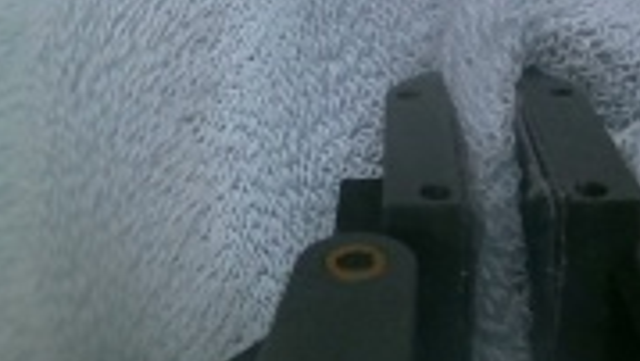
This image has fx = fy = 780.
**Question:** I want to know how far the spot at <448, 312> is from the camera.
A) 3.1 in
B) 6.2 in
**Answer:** A

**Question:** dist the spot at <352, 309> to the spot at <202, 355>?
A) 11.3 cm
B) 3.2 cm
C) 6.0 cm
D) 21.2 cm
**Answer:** B

